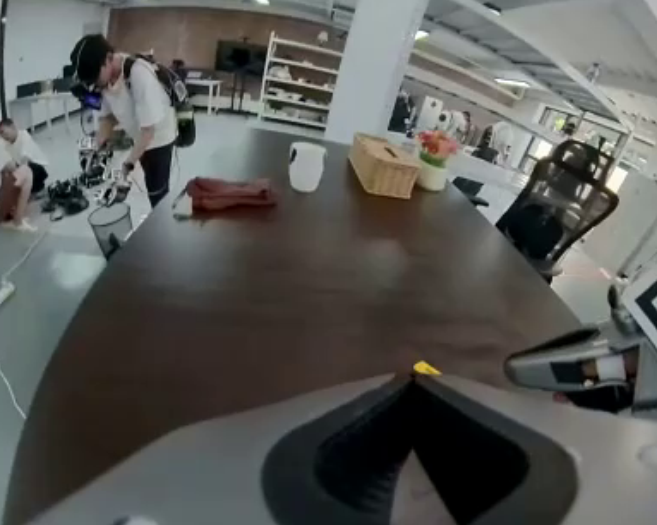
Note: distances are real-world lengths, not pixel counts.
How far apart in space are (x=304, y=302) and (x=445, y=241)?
0.330 metres

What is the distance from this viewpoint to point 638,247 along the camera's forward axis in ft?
7.277

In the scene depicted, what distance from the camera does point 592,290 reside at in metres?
1.844

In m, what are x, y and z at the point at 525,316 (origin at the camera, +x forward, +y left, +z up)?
(0.341, -0.321, -0.096)

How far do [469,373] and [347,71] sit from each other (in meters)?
1.110

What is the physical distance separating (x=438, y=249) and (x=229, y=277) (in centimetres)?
36.4

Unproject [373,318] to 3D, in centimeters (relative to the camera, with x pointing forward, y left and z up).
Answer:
(31.9, -5.4, -7.1)

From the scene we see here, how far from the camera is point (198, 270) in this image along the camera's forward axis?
344mm

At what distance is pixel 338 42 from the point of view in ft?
13.307

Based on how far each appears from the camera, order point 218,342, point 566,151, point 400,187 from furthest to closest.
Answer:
1. point 566,151
2. point 400,187
3. point 218,342

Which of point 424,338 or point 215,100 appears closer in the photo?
point 424,338

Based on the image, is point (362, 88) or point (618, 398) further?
point (362, 88)

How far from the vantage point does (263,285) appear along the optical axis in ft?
1.115

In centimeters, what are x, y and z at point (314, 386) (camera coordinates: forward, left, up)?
(24.3, 1.7, -11.9)

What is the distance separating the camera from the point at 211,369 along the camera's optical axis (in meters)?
0.244

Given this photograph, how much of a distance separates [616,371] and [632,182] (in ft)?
17.207

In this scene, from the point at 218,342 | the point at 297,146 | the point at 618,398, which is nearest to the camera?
the point at 618,398

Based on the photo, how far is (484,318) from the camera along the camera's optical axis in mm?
333

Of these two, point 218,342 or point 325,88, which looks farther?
point 325,88

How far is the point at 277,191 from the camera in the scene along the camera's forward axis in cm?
55.1

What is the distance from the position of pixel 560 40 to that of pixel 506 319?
392.2 cm

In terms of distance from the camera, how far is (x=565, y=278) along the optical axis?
1947 mm

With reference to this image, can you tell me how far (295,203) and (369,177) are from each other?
0.658 ft
